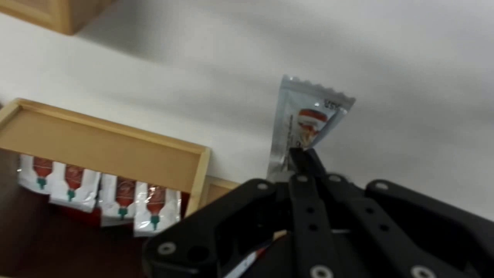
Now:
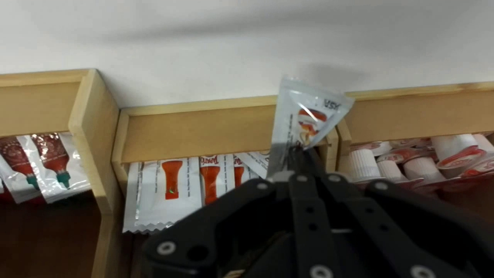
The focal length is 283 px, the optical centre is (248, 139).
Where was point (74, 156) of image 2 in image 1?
[168, 205]
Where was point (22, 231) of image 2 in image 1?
[62, 243]
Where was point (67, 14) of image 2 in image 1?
[220, 116]
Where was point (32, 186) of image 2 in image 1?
[120, 216]
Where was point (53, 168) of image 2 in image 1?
[150, 210]
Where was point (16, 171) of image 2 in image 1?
[116, 201]
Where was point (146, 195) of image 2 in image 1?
hidden
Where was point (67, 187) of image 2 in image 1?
[154, 228]
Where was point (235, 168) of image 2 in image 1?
hidden
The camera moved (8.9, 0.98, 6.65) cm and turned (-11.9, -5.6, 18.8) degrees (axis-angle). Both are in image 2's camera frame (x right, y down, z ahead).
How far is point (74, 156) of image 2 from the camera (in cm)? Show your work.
Same point in image 1: (168, 205)
Lens distortion: small
Corrected for the turn = (168, 205) rotated by (11.9, 5.6, -18.8) degrees = (214, 162)
Disparity in x = 214 − 74 = 140 px
Pixels from centre = 214 − 248 = -34 px
Depth = (focal length × move right − pixels from centre × move ahead) / disparity = (283 × 8.9 − (-34) × 6.65) / 140 = (2518.7 − (-226.1)) / 140 = 2744.8 / 140 = 19.6 cm
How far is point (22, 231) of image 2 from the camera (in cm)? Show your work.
Same point in image 1: (62, 243)
Lens distortion: small
Corrected for the turn = (62, 243) rotated by (11.9, 5.6, -18.8) degrees = (138, 221)
Disparity in x = 138 − 22 = 116 px
Pixels from centre = 138 − 248 = -110 px
Depth = (focal length × move right − pixels from centre × move ahead) / disparity = (283 × 8.9 − (-110) × 6.65) / 116 = (2518.7 − (-731.5)) / 116 = 3250.2 / 116 = 28.0 cm
